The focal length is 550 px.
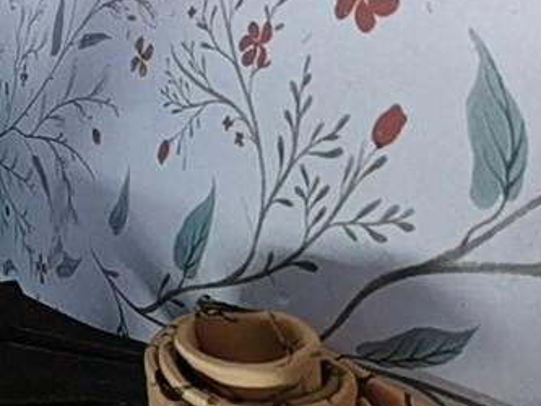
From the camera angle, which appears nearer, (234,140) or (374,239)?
(374,239)

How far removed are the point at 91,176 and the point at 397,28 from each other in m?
0.143

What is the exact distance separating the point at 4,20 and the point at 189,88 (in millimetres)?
215

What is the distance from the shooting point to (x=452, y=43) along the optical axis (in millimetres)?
99

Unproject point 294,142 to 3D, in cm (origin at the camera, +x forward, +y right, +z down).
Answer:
(13.0, 0.6, -1.4)

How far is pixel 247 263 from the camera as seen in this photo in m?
0.143

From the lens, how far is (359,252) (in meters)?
0.117

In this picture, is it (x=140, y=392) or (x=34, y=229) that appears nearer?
(x=140, y=392)

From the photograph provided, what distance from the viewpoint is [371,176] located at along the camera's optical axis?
114 mm

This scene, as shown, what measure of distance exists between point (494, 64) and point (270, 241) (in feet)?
0.226

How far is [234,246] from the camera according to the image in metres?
0.147

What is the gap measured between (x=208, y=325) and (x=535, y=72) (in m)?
0.076

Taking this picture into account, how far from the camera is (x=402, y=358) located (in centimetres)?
10.9

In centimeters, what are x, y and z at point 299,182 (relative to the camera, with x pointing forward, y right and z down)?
(12.9, 0.7, -0.5)

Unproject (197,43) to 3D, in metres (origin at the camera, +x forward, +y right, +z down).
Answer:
(0.157, -0.021, -0.047)

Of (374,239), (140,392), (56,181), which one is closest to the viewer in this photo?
(374,239)

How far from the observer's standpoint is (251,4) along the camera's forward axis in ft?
0.458

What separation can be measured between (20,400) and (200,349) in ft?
0.228

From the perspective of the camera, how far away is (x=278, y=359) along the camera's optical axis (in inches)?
4.01

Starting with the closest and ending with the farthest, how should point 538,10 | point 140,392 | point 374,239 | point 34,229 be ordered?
point 538,10
point 374,239
point 140,392
point 34,229

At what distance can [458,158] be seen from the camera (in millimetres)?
99

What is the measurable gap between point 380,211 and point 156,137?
0.087 meters

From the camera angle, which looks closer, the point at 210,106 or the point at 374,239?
the point at 374,239
